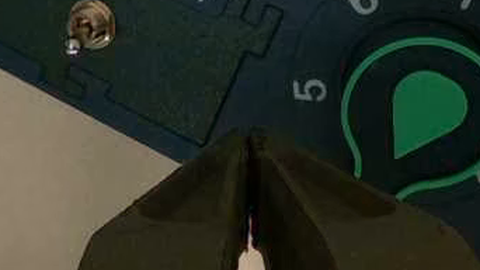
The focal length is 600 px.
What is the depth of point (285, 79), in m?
0.186
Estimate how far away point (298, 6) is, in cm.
17.9
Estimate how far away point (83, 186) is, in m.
0.329
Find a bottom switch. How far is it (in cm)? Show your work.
Location: (89, 24)
Endpoints: (68, 26), (115, 26)
Span in pixels = 115 - 68 = 47 px
Physical span ≈ 1.5 cm
Depth = focal length · physical span / span in pixels = 600 · 1.5 / 47 = 19.1 cm
